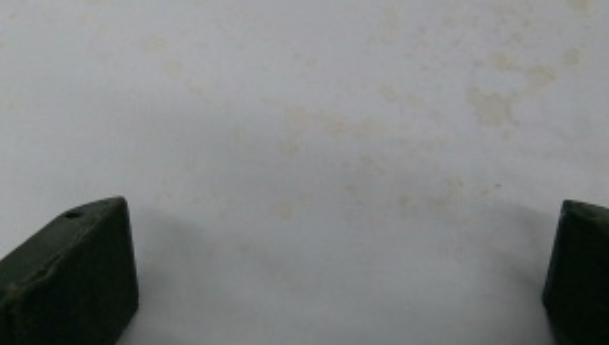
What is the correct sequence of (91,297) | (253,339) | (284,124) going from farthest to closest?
(284,124) → (253,339) → (91,297)

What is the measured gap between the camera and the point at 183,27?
13.7 cm

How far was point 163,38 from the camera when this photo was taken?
0.13 meters

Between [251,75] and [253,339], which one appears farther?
[251,75]

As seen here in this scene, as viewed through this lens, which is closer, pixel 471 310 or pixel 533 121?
pixel 471 310

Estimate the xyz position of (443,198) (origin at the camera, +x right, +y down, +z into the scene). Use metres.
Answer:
(0.032, 0.006, 0.111)

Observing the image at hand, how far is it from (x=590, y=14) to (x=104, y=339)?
0.15 metres

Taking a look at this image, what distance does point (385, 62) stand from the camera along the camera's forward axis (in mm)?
131

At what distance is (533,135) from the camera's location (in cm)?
12.1

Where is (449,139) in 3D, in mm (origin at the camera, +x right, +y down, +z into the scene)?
(36, -8, 119)

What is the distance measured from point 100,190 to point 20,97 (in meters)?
0.04

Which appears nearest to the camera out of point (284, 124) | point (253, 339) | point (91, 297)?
point (91, 297)

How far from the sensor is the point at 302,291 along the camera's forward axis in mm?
99

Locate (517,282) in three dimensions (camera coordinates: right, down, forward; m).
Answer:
(0.046, 0.024, 0.101)

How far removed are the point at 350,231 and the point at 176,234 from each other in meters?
0.04

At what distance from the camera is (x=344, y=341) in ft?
0.31

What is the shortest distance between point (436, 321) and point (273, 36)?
0.09m

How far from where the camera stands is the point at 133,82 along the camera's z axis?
126mm

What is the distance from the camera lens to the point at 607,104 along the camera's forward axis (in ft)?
0.41

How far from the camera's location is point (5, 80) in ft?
0.41

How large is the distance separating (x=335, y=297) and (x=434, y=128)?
51 mm

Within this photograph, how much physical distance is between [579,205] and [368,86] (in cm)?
6.0
